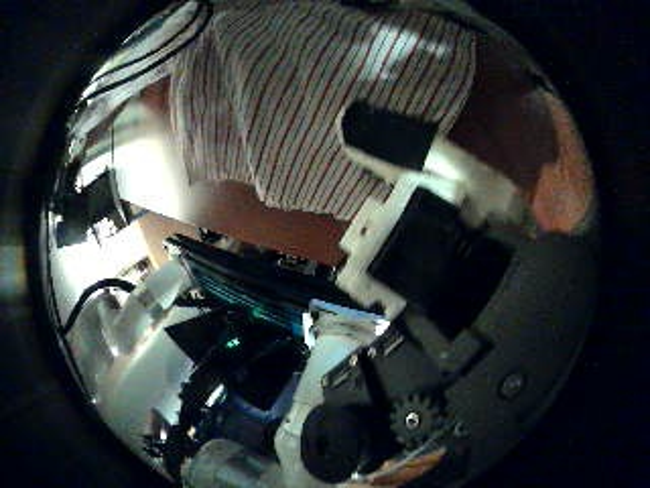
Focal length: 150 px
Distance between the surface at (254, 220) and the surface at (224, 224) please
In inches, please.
1.4 inches

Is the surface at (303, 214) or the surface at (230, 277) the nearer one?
the surface at (303, 214)

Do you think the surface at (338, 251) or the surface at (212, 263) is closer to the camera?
the surface at (338, 251)

